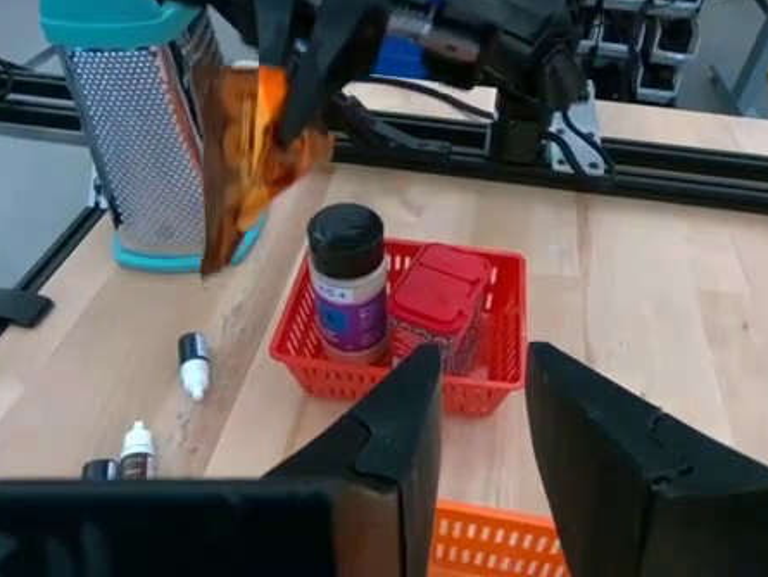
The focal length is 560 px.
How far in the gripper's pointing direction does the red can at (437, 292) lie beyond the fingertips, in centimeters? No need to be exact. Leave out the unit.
21
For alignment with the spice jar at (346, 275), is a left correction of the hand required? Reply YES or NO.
YES.
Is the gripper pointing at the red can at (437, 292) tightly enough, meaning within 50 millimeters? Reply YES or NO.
NO.
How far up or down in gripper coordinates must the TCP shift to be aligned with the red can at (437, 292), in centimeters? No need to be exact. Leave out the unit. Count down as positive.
7
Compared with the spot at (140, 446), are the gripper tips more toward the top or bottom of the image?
Top.
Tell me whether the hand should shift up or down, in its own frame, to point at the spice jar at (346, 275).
down
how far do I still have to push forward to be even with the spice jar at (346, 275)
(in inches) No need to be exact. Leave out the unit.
8
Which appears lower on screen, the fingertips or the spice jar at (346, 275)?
The fingertips.
